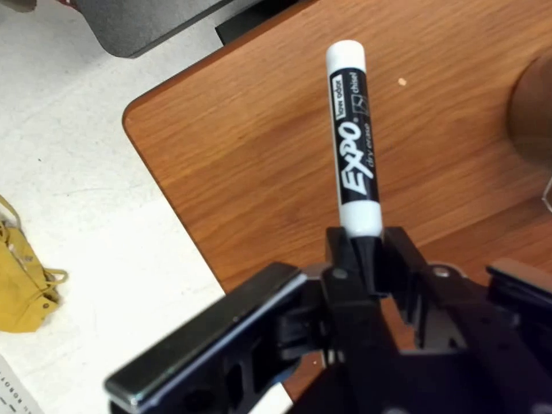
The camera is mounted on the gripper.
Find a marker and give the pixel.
(x=355, y=135)
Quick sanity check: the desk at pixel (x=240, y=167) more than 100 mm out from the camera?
Yes
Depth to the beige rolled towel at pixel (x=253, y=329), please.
Not visible
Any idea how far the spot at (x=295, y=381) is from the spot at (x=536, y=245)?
216 mm
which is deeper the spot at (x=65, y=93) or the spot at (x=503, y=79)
The spot at (x=65, y=93)
